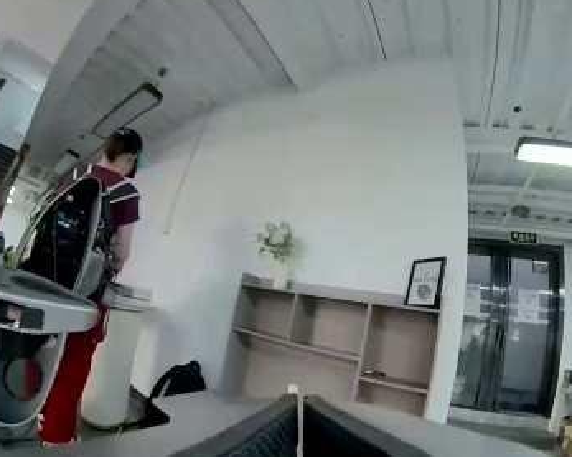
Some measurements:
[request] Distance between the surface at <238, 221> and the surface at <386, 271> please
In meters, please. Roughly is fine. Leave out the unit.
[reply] 0.9
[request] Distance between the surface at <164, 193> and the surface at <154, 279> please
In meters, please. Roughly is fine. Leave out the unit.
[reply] 0.8
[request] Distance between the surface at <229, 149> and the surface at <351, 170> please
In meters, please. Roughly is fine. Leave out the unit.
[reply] 1.0
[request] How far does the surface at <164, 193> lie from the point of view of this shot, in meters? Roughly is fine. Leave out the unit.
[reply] 2.2
